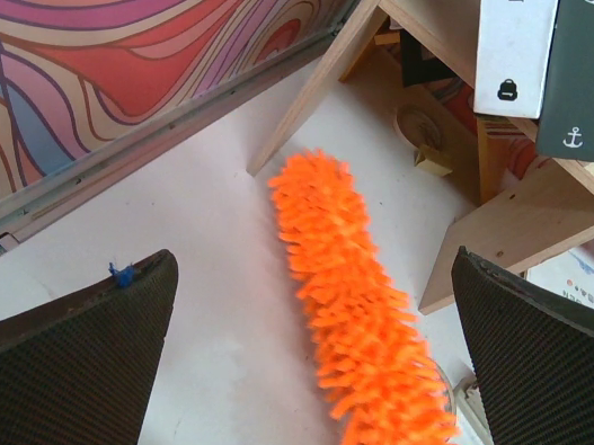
The distance between the lens and the spot at pixel (471, 263) is 13.0 centimeters.
Seen from the camera, the spot at pixel (109, 419) lies at a depth of 10.5 centimeters.
The depth of the spot at pixel (162, 17) is 39.2 centimeters.
